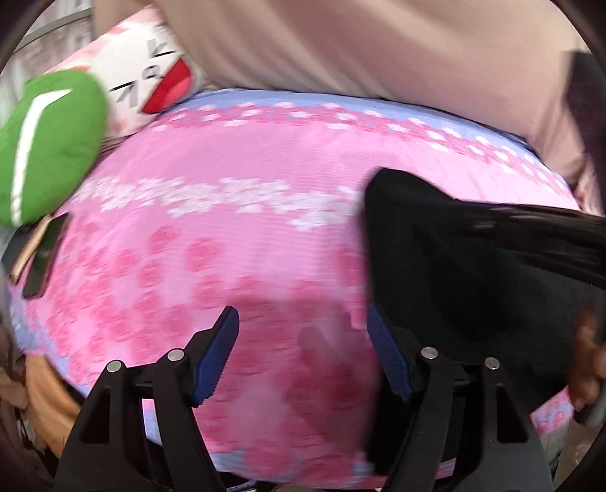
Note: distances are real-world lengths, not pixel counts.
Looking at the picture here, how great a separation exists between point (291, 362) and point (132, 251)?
199 mm

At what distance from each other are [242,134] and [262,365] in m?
0.35

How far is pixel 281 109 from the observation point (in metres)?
0.42

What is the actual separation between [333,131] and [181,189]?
0.26m

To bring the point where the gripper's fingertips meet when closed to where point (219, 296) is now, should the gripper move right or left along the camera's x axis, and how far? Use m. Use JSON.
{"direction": "left", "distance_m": 0.067}

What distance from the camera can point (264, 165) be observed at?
0.950 feet

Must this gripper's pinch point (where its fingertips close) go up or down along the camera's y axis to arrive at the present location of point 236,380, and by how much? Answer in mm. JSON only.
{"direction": "down", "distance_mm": 59}

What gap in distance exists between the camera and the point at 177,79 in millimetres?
414

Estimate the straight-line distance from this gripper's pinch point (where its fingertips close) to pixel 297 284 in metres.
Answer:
0.06

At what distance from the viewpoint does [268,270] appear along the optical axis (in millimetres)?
195

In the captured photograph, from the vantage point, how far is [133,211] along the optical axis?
24.1cm

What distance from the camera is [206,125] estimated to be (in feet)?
1.27

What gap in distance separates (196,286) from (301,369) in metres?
0.11

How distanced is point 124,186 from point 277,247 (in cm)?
27.6

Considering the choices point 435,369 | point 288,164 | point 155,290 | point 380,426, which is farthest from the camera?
point 288,164

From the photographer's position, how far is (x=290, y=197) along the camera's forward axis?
0.824 feet

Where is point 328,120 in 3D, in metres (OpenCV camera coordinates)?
(0.050, -0.233, 0.387)

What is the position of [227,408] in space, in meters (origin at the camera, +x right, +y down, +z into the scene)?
(-0.051, 0.110, 0.124)

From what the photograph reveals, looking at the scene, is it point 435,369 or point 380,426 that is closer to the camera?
point 435,369

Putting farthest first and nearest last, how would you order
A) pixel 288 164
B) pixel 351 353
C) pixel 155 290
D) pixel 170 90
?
pixel 170 90, pixel 288 164, pixel 155 290, pixel 351 353

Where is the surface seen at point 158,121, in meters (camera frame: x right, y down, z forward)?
(-0.351, -0.305, 0.433)

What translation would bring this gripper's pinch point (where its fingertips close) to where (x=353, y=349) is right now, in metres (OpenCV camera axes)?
(0.037, 0.040, 0.023)

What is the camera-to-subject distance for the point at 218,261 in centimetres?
19.9

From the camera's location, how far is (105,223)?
8.93 inches

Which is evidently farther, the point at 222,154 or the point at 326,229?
the point at 222,154

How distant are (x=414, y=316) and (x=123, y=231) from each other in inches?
12.34

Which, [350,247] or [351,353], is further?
[350,247]
